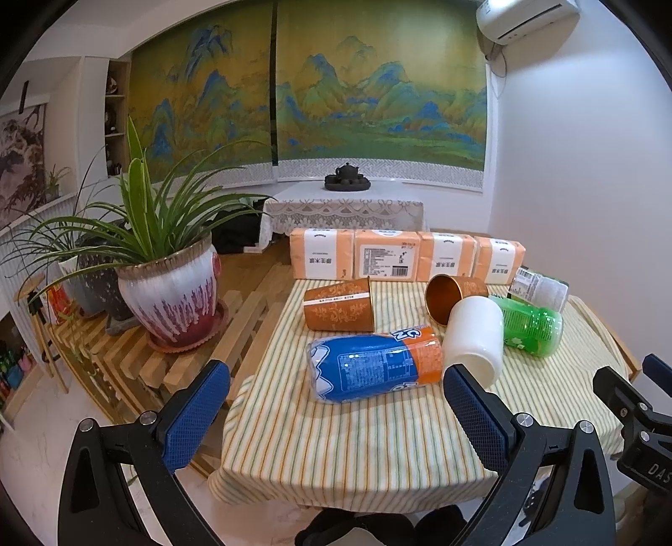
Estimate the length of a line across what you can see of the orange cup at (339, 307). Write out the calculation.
True span: about 8.5 cm
Edges: (303, 312), (372, 304)
Span in the image = sqrt((372 - 303)^2 + (312 - 304)^2) = 69 px
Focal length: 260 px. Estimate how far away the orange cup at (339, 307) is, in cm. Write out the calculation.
Distance from the camera = focal length * true span / span in the image = 260 * 8.5 / 69 = 32.0 cm
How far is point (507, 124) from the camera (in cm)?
120.6
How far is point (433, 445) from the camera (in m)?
0.195
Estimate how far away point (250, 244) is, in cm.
137.5
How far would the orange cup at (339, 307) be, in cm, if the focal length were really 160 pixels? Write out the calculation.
Distance from the camera = focal length * true span / span in the image = 160 * 8.5 / 69 = 19.7 cm
